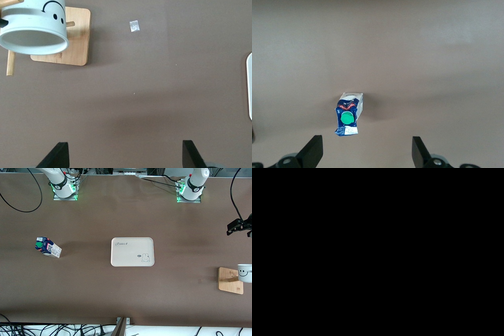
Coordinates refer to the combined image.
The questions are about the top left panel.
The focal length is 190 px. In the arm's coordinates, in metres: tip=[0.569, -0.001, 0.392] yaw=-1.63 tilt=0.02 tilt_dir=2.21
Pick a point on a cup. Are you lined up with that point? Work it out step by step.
Cup: pixel (33, 18)
Where the gripper would land: (137, 80)
Offset right in the picture ≈ -0.134 m
Offset up in the picture ≈ 0.129 m
Picture right, in the arm's axes = (cos(yaw), sin(yaw)) = (cos(-1.63), sin(-1.63)) = (-0.059, -0.998)
Picture up, in the arm's axes = (-sin(yaw), cos(yaw)) = (0.998, -0.059)
Move = offset right × picture right + offset up × picture up = -0.134 × (-0.059, -0.998) + 0.129 × (0.998, -0.059) = (0.137, 0.126) m
Target = tip + move = (0.569, -0.001) + (0.137, 0.126) = (0.706, 0.125) m
Length of the move = √(0.137² + 0.126²) = 0.186 m
Lined up (within 0.02 m)? 0.186 ≥ 0.02, so no
